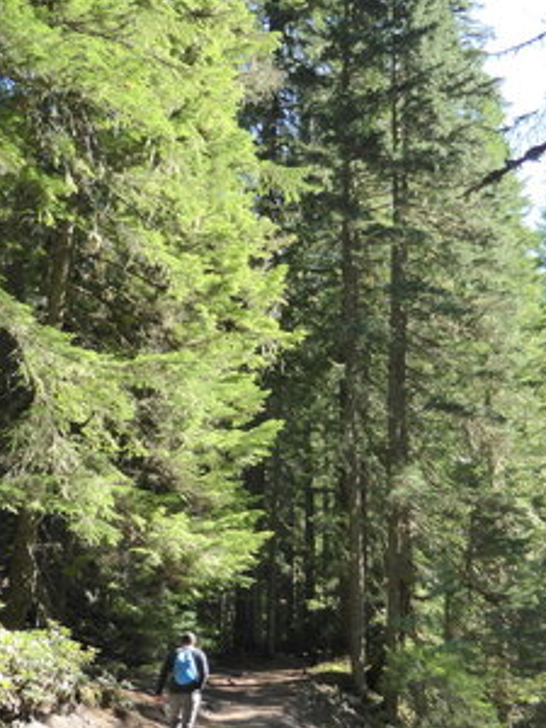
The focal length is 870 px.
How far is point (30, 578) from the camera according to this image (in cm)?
1190

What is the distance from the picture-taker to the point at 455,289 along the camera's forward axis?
22.1m

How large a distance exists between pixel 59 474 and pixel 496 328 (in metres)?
14.2

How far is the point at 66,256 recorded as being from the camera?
13152 millimetres

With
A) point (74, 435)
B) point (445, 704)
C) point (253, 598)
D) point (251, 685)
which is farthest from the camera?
point (253, 598)

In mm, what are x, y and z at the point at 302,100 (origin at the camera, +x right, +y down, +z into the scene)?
(805, -7397, 24903)

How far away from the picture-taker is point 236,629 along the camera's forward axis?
26.8 m

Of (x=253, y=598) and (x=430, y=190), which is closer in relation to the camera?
(x=430, y=190)

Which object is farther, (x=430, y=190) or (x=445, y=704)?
(x=430, y=190)

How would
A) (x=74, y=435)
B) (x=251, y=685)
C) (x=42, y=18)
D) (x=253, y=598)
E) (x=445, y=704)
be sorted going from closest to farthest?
1. (x=42, y=18)
2. (x=74, y=435)
3. (x=445, y=704)
4. (x=251, y=685)
5. (x=253, y=598)

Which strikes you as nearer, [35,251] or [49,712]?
[49,712]

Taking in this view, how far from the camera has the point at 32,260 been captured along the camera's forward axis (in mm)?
13824

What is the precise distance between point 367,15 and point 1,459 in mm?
15605

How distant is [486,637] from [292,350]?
9.17 meters

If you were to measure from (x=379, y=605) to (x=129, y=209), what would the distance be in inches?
603

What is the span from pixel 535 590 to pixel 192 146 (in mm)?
9236

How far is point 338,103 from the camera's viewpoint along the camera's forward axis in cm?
2049

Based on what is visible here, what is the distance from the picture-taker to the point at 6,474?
11.0 metres

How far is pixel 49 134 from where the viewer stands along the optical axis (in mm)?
9570

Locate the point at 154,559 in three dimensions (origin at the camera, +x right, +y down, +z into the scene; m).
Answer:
(-1.70, 2.80, 12.20)

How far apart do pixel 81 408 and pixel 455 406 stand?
12017 millimetres

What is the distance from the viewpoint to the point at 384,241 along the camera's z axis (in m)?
19.9

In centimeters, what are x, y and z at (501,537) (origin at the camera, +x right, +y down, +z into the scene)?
(471, 361, 1784)
